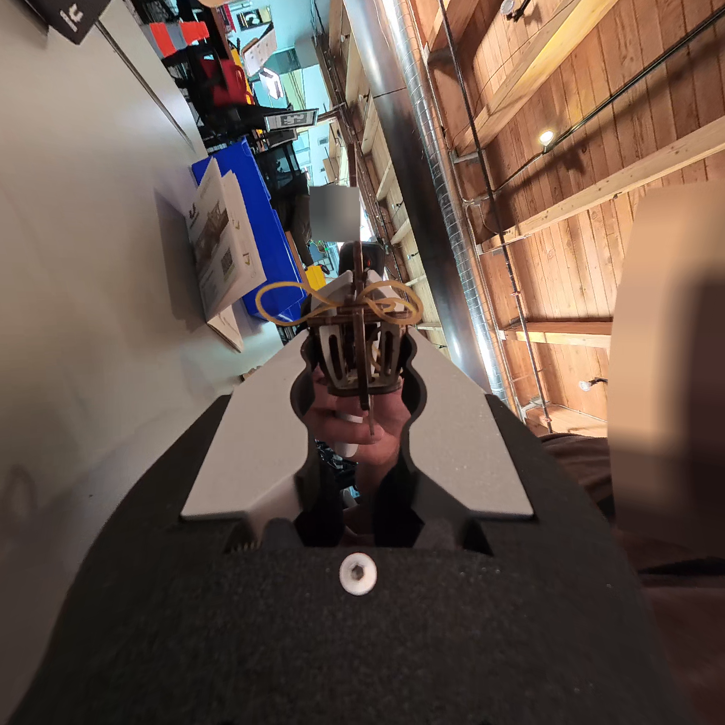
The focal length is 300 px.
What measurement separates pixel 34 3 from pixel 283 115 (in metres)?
1.90

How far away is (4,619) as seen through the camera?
0.306 feet

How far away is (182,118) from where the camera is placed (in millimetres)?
585

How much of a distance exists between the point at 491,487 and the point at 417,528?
25.6cm

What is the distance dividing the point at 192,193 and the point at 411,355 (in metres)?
0.51

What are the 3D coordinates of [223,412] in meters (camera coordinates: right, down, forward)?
(-0.040, 0.014, 0.087)

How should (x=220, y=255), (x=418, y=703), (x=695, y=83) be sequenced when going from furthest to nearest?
(x=695, y=83)
(x=220, y=255)
(x=418, y=703)

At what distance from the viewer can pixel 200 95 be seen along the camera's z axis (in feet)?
7.38

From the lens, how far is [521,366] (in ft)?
14.88

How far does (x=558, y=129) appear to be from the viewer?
288.8cm

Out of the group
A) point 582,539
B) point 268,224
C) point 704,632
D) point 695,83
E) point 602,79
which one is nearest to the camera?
point 582,539

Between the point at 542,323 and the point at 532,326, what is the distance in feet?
0.60

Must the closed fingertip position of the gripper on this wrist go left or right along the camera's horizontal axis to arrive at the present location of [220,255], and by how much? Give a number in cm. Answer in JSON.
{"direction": "left", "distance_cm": 14.6}

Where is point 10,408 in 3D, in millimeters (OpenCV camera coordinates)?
(-134, 18, 116)

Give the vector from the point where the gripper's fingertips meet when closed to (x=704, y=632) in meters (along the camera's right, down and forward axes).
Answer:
(0.228, 0.195, 0.050)

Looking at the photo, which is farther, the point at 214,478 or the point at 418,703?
the point at 214,478

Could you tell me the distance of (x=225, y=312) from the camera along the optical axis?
15.93 inches

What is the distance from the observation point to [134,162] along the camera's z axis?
0.30 meters

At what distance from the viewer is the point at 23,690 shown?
0.09 m

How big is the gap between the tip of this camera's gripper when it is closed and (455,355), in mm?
4788

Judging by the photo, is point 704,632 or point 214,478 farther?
point 704,632

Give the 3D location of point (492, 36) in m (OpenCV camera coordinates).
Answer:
(1.379, -3.453, 3.225)

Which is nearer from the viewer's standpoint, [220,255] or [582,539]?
[582,539]

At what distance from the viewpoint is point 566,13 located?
2.12 metres

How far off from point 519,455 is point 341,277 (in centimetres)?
11.7

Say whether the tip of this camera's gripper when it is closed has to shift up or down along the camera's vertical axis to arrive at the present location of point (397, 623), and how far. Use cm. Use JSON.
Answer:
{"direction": "down", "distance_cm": 5.3}

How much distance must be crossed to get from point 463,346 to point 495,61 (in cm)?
331.2
